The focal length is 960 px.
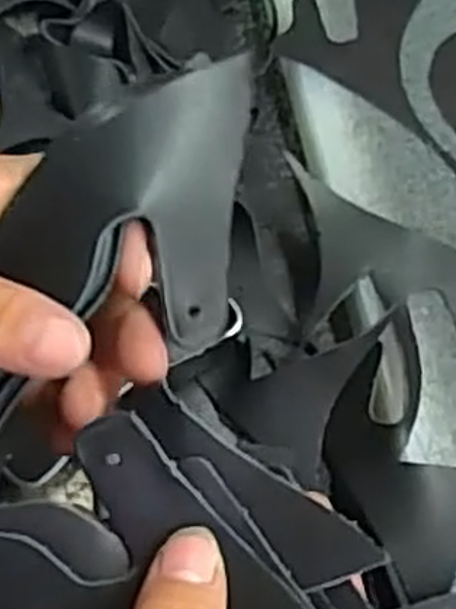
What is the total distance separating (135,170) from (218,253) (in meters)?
0.034

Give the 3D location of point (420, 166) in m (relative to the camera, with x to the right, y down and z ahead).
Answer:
(0.105, -0.075, 0.518)

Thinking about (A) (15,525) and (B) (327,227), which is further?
(B) (327,227)

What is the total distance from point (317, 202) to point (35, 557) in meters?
0.296

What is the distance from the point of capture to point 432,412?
0.458m

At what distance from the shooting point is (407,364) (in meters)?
0.459

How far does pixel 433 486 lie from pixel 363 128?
20.2cm

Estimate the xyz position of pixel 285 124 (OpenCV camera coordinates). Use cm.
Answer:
(3.5, -11.0, 58.4)

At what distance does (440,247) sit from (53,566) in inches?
12.30

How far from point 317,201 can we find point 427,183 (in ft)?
0.208

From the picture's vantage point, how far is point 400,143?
0.526 metres

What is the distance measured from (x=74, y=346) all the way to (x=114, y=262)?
3.3 cm

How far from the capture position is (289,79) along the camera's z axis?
0.554 metres

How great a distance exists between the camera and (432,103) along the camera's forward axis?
54.0cm

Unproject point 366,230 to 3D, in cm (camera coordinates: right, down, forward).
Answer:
(7.3, -3.9, 49.9)

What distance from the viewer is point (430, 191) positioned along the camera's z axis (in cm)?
51.2

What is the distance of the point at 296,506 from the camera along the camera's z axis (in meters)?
0.251

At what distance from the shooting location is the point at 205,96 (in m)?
0.274

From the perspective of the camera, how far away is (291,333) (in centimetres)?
51.2
